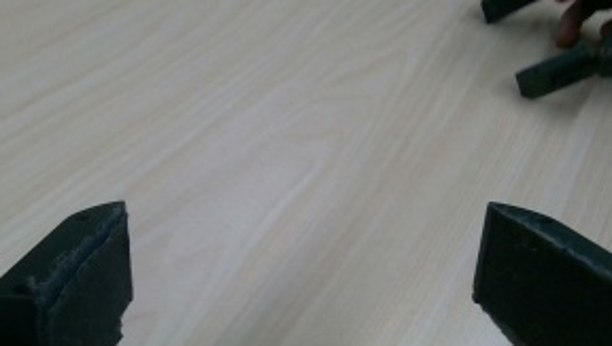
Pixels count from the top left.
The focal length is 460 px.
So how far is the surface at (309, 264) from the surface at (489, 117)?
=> Close to 0.166 m.
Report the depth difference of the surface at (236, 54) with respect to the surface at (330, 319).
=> The surface at (236, 54) is 0.096 m farther back.
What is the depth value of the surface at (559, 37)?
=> I'd estimate 0.374 m.
